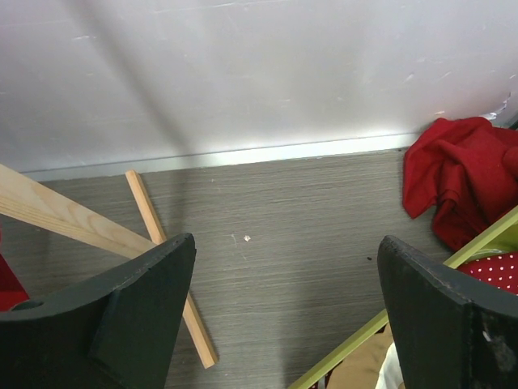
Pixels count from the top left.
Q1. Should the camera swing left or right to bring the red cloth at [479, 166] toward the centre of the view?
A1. right

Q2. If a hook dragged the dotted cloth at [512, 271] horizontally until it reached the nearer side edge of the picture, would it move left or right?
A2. right

